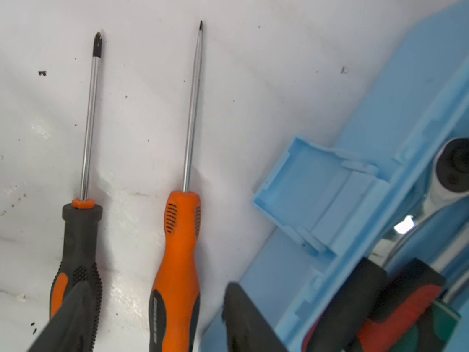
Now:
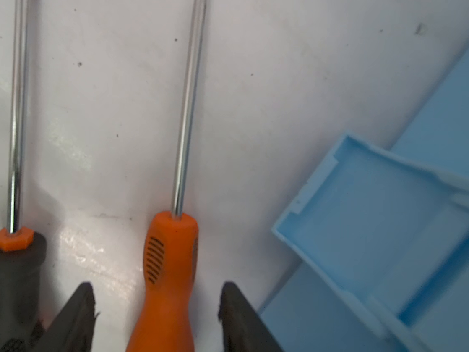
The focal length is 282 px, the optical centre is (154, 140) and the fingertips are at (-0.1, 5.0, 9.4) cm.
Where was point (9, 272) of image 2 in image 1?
[81, 220]
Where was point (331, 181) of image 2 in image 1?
[287, 167]
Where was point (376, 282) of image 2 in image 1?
[303, 218]
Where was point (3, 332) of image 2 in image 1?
[75, 261]
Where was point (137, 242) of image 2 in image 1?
[160, 212]
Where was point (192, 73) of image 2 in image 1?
[193, 101]
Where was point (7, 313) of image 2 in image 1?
[78, 248]
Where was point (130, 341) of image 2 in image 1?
[155, 279]
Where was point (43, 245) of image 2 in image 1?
[100, 211]
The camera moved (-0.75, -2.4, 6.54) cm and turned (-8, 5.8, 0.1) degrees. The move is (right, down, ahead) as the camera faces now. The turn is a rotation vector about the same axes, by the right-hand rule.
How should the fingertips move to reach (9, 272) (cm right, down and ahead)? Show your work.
Same point in image 1: (81, 220)
Lens distortion: small
Without the rotation = (81, 220) rotated by (8, -5.8, -0.1) degrees = (52, 181)
Parallax in y = 181 − 272 = -91 px
Pixels from centre = 181 − 140 = 41 px
Depth = (focal length × move down − pixels from centre × move ahead) / parallax = (282 × (-2.4) − 41 × 6.54) / (-91) = (-676.8 − 268.14) / (-91) = -944.94 / (-91) = 10.4 cm
Right of the camera ≈ -5.4 cm
Down from the camera ≈ 4.6 cm
From the fingertips = (right, down, depth) − fingertips = (-5.4, 4.6, 10.4) − (-0.1, 5.0, 9.4) = (-5.3, -0.4, 1.0) cm
Would closing now pinch that exact spot? no
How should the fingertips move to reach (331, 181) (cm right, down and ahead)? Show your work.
Same point in image 1: (287, 167)
Lens distortion: small
Without the rotation = (287, 167) rotated by (8, -5.8, -0.1) degrees = (253, 127)
Parallax in x = 253 − 331 = -78 px
Pixels from centre = 253 − 154 = 99 px
Depth = (focal length × move right − pixels from centre × move ahead) / parallax = (282 × (-0.75) − 99 × 6.54) / (-78) = (-211.5 − 647.46) / (-78) = -858.96 / (-78) = 11.0 cm
Right of the camera = (x − centre x) × depth / focal length = (331 − 154) × 11.0 / 282 = 6.9 cm
Down from the camera = (y − centre y) × depth / focal length = (181 − 140) × 11.0 / 282 = 1.6 cm
From the fingertips = (right, down, depth) − fingertips = (6.9, 1.6, 11.0) − (-0.1, 5.0, 9.4) = (7.0, -3.4, 1.6) cm
Would closing now pinch that exact spot? no
